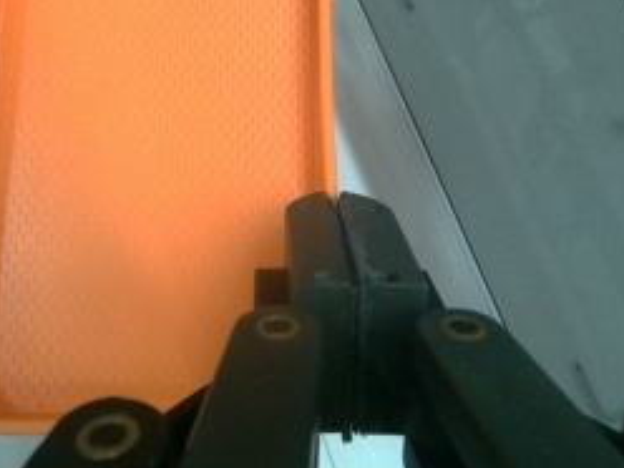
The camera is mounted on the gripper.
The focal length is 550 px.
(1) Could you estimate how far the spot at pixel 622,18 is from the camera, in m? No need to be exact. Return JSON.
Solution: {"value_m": 0.23}
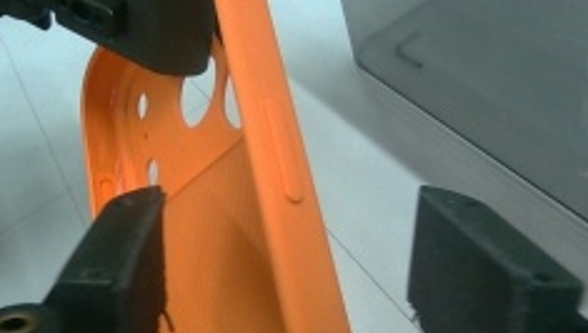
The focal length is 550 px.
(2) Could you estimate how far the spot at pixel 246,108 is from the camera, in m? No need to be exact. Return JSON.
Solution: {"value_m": 0.09}
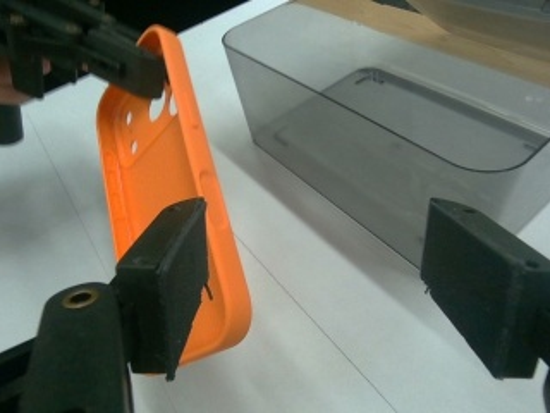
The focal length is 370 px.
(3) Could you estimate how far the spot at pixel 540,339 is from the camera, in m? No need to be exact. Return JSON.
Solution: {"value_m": 0.07}
